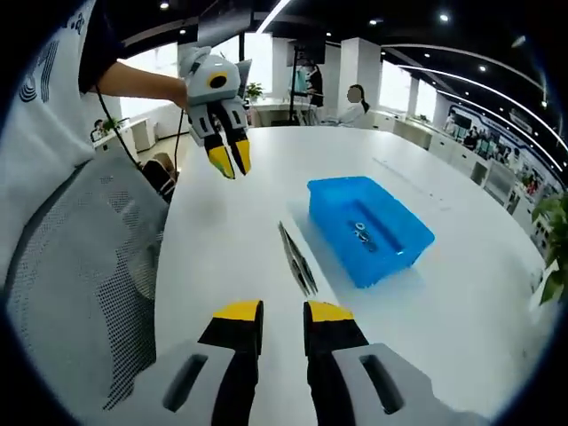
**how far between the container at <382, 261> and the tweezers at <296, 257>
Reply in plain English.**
The segment joining the container at <382, 261> and the tweezers at <296, 257> has a length of 4.3 inches.

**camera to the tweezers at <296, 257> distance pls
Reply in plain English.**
From where the picture was taken, the tweezers at <296, 257> are about 9.2 inches away.

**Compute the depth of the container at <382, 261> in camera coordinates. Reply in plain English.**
The estimated depth of the container at <382, 261> from the camera is 6.5 inches.

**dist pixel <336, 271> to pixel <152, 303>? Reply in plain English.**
A string stretched from pixel <336, 271> to pixel <152, 303> would measure 10.3 inches.

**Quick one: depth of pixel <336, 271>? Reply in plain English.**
The estimated depth of pixel <336, 271> from the camera is 8.6 inches.

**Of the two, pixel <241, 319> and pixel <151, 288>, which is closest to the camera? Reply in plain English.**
Comparing pixel <241, 319> with pixel <151, 288>, the nearer to the camera is pixel <241, 319>.

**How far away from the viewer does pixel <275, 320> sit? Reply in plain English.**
As far as I can tell, pixel <275, 320> is 6.6 inches from the camera.

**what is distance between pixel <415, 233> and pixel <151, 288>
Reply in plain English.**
Pixel <415, 233> and pixel <151, 288> are 15.6 inches apart.

